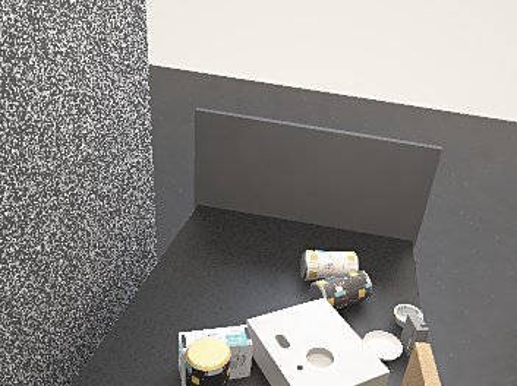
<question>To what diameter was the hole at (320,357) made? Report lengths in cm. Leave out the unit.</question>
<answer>5</answer>
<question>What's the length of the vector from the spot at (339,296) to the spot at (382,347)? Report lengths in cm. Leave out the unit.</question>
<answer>13</answer>
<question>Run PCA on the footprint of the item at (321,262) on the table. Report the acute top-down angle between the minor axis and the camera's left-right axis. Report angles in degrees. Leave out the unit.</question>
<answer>86</answer>
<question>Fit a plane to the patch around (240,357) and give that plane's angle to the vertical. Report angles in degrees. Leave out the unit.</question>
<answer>0</answer>
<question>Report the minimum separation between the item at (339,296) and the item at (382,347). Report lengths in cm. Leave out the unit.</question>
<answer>8</answer>
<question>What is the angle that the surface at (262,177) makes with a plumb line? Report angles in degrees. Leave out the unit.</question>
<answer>0</answer>
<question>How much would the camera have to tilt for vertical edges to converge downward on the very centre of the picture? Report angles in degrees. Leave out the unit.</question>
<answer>63</answer>
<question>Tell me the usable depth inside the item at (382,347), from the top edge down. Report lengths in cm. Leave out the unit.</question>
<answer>1</answer>
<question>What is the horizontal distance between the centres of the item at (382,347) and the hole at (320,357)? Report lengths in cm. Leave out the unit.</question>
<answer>16</answer>
